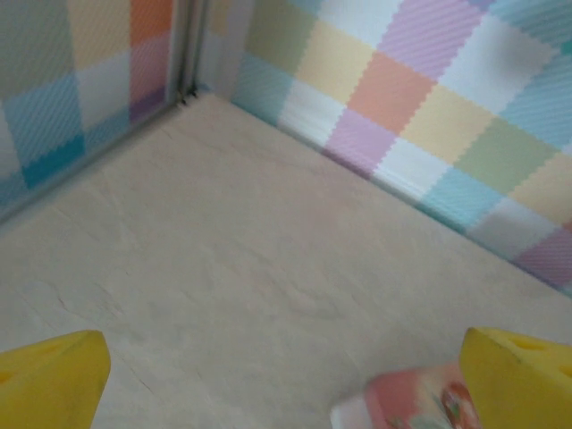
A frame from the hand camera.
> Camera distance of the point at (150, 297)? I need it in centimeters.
I'd say 32.9 centimeters.
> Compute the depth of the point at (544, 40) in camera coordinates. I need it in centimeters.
It's about 37.6 centimeters away.
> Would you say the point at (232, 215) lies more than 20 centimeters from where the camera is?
Yes.
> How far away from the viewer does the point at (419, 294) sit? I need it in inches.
It's 17.1 inches away.
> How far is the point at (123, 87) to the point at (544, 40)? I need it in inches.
19.9 inches
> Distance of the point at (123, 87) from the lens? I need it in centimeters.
Roughly 46.8 centimeters from the viewpoint.
